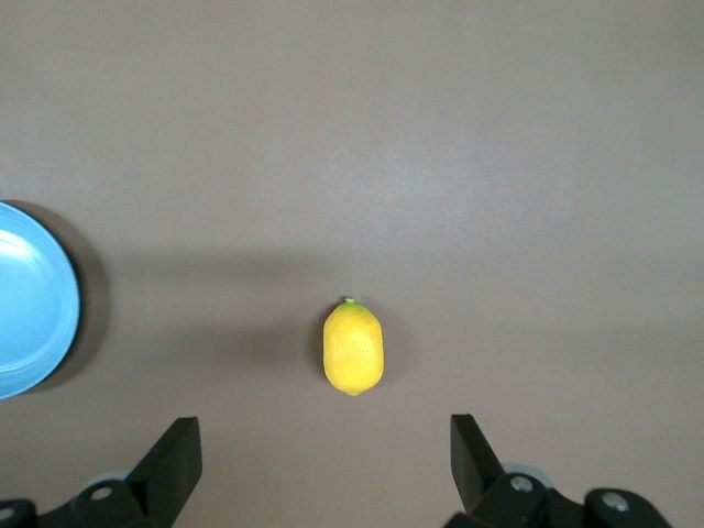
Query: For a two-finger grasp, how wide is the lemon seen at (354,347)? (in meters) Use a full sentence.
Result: The lemon seen at (354,347) measures 0.056 m across.
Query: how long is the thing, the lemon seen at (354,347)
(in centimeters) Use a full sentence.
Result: The real-world length of the lemon seen at (354,347) comes to approximately 9.0 cm.
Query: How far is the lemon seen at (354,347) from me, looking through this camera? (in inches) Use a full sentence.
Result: The lemon seen at (354,347) lies at roughly 15.0 in from the camera.
